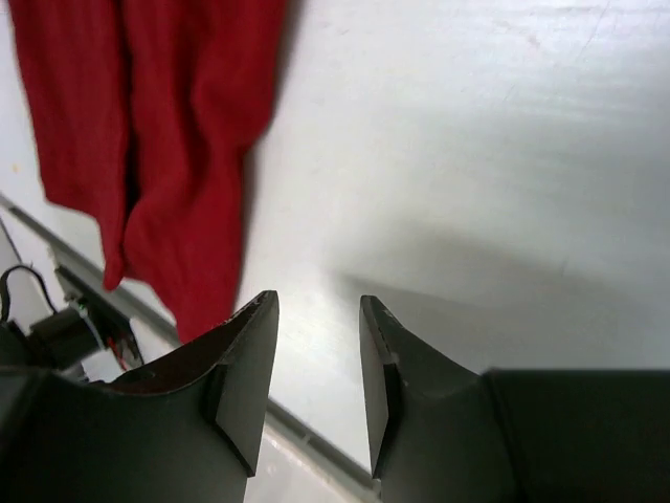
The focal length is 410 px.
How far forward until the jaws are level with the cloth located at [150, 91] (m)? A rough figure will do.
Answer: 0.10
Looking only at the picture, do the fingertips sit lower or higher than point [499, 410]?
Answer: Higher.
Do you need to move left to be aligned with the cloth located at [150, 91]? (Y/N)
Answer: Y.
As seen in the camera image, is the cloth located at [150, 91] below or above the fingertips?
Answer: Above.
